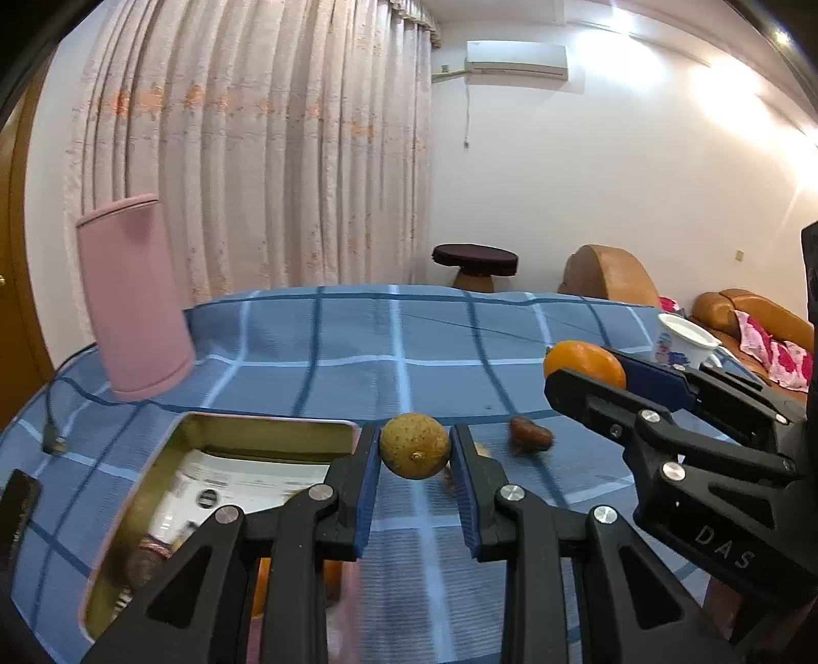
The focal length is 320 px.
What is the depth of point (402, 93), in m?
1.61
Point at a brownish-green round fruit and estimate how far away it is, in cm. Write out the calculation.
Position in the image: (415, 446)
Edge pixels: (379, 446), (450, 446)
Apparent size = 450 - 379 = 71 px
Actual size ≈ 2.5 cm
Distance = focal length × actual size / apparent size = 320 × 2.5 / 71 = 11.3 cm
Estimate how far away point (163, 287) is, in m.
0.27
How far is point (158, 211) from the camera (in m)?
0.24
